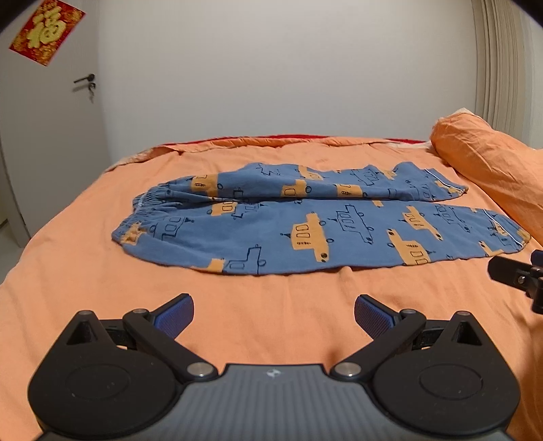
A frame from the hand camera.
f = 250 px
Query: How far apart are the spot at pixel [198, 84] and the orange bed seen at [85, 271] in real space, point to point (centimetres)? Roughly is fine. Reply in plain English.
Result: As the crow flies, the spot at pixel [198, 84] to the orange bed seen at [85, 271] is 150 cm.
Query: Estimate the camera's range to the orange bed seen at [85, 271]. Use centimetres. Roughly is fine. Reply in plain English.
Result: From where the picture was taken, the orange bed seen at [85, 271] is about 25 cm away.
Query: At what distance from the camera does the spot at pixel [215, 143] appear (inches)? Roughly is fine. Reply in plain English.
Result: The estimated depth of the spot at pixel [215, 143] from the camera is 28 in.
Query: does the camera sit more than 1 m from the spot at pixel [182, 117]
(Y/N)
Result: Y
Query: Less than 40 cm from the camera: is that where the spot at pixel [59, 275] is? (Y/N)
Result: Y
